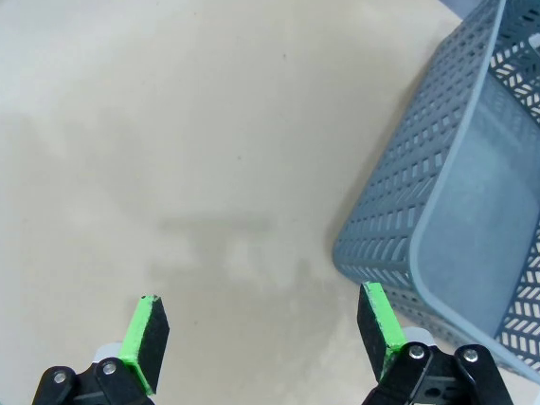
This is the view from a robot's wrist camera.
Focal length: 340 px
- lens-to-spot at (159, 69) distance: 0.252 meters
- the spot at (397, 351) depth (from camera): 0.093 meters
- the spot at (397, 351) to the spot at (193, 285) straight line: 0.172 meters
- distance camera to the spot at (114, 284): 0.227 meters
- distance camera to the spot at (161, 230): 0.238 meters
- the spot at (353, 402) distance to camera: 0.245 meters
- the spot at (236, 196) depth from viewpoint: 0.250 meters
